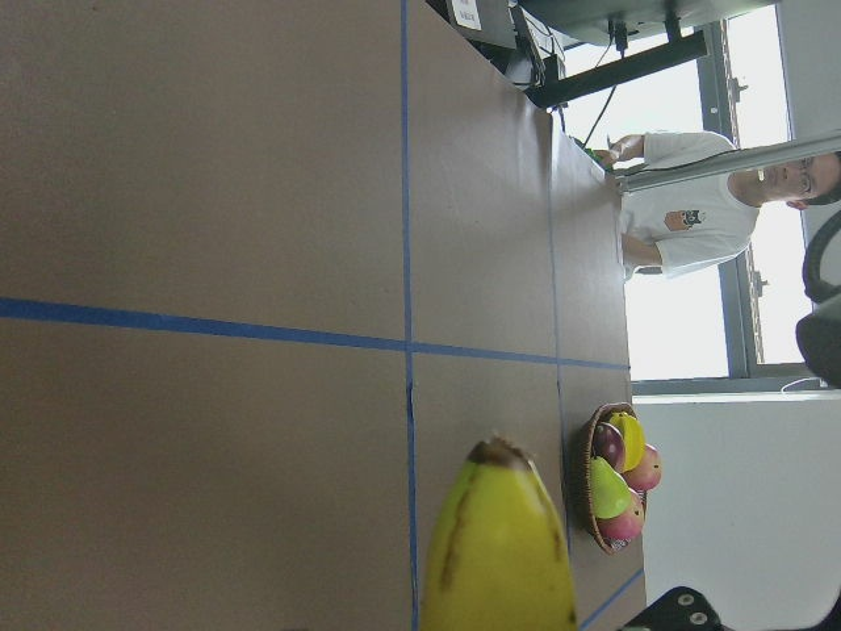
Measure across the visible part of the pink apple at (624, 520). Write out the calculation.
True span ~ 7.3 cm
Endpoints: (607, 537), (641, 506)
Apparent span = sqrt((641 - 607)**2 + (537 - 506)**2) = 46 px
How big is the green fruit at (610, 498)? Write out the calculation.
True span ~ 7.5 cm
Endpoints: (608, 463), (612, 517)
Apparent span = sqrt((612 - 608)**2 + (517 - 463)**2) = 54 px
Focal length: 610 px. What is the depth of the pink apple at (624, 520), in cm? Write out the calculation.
Distance = focal length * true span / apparent span = 610 * 7.3 / 46 = 96.8 cm
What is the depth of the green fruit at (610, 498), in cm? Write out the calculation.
Distance = focal length * true span / apparent span = 610 * 7.5 / 54 = 84.7 cm
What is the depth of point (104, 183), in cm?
36.0
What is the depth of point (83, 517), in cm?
33.2
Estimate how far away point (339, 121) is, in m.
0.549
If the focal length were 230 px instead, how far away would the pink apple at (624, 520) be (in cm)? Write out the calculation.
Distance = focal length * true span / apparent span = 230 * 7.3 / 46 = 36.5 cm
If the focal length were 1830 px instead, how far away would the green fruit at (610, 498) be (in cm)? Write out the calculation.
Distance = focal length * true span / apparent span = 1830 * 7.5 / 54 = 254.2 cm
